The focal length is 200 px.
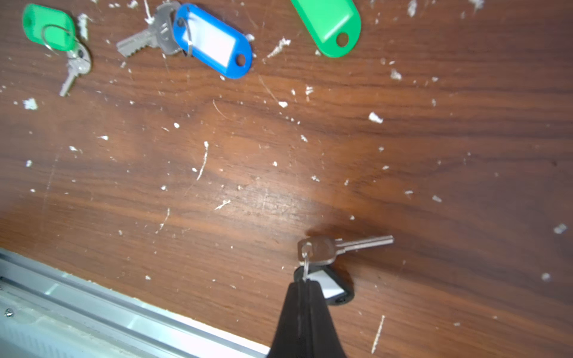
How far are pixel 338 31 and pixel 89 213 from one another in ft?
0.76

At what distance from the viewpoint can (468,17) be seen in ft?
0.30

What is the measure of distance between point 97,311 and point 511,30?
0.36 meters

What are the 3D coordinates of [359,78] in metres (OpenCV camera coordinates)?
(0.035, -0.049, 0.106)

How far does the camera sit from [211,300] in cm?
15.9

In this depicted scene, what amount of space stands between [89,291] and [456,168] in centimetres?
31.9

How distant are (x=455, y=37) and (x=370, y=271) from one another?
121 mm

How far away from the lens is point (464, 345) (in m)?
0.12

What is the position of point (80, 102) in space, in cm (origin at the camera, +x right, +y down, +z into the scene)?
(-16.1, -5.4, 15.2)

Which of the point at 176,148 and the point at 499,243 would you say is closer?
the point at 499,243

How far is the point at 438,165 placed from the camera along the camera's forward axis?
0.10 meters

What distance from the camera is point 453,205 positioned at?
0.350 feet

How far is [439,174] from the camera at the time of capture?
0.346 feet

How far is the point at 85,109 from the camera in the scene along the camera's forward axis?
152 millimetres

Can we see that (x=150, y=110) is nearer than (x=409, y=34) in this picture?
No

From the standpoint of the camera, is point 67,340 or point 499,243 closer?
point 499,243

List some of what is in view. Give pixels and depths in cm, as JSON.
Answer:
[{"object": "blue-tagged", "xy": [214, 40], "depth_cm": 11.5}, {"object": "black-tagged key", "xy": [335, 246], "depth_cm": 12.2}]

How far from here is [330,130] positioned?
11.4 centimetres
